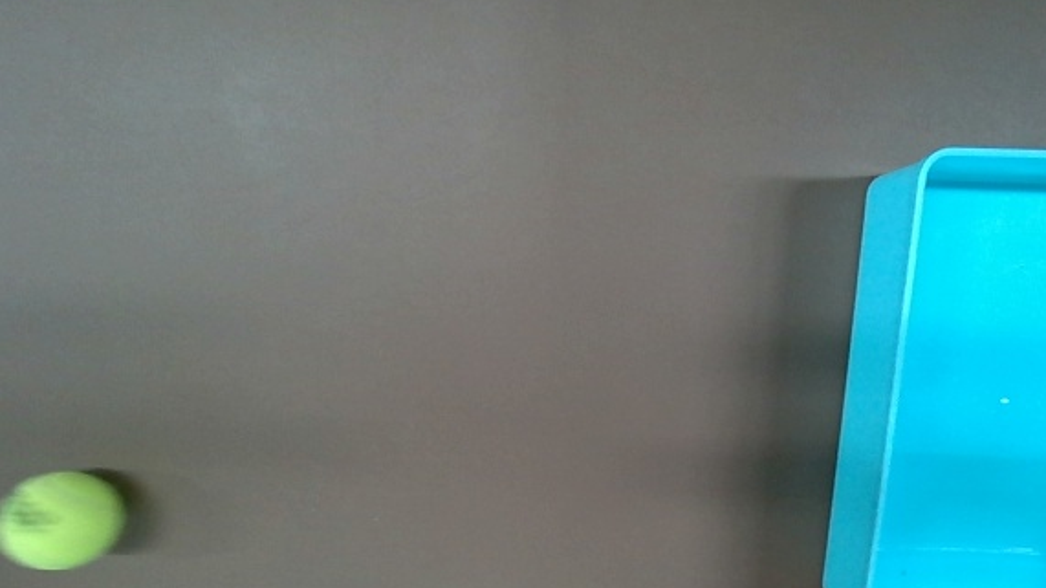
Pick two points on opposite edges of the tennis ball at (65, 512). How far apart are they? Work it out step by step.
True size ~ 6.7 cm
Opposite edges: (65, 471), (65, 570)
Size in pixels = 570 - 471 = 99 px
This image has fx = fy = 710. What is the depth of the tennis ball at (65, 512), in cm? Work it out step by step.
Distance from the camera = focal length * true size / size in pixels = 710 * 6.7 / 99 = 48.1 cm
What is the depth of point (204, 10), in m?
0.434
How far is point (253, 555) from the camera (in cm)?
52.0
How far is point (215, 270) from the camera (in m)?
0.471
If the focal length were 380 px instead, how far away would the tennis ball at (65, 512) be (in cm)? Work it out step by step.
Distance from the camera = focal length * true size / size in pixels = 380 * 6.7 / 99 = 25.7 cm
